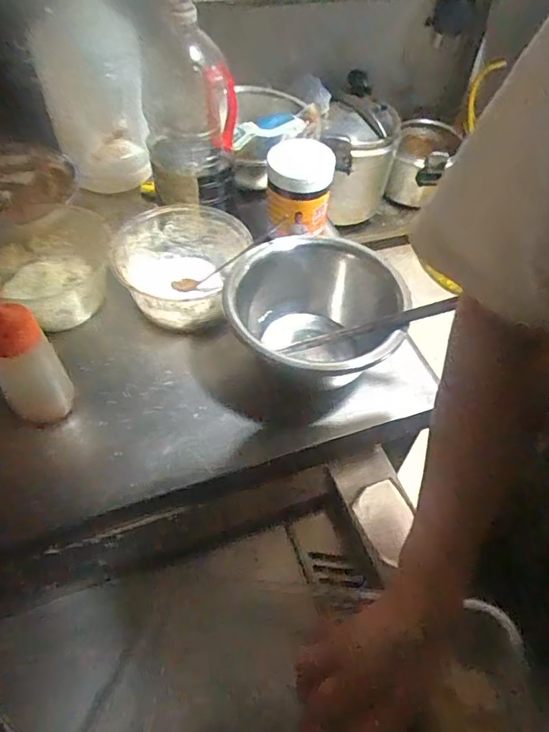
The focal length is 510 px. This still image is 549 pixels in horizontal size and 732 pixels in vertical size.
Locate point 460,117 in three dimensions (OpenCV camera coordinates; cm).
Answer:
(76.8, -102.7, 212.0)

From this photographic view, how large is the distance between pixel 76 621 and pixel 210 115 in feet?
2.032

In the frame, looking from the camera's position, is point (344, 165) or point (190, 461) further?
point (344, 165)

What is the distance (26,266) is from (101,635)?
462 mm

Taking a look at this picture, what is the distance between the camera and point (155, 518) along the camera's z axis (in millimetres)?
533

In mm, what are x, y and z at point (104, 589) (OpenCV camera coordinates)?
(-175, 230, 528)

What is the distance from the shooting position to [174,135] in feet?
2.177

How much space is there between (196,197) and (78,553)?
442 mm

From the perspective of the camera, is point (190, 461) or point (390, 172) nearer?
point (190, 461)

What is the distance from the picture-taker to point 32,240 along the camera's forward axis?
2.238 feet

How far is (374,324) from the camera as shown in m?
0.531

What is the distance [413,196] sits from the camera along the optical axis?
217.1 centimetres

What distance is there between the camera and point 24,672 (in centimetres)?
46.6

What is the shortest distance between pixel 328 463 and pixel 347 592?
149 millimetres

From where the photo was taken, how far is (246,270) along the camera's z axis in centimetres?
57.4

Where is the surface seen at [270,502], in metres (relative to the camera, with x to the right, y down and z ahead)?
(-0.004, 0.150, 0.564)

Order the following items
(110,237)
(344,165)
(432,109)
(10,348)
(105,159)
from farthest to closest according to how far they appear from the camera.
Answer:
1. (432,109)
2. (344,165)
3. (105,159)
4. (110,237)
5. (10,348)

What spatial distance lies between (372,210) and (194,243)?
156.0 cm

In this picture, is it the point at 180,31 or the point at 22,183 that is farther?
the point at 22,183

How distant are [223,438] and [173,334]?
167 mm

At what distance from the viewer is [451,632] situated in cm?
41.5

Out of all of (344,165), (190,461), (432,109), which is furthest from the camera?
(432,109)

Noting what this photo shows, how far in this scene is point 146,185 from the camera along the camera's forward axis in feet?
2.716
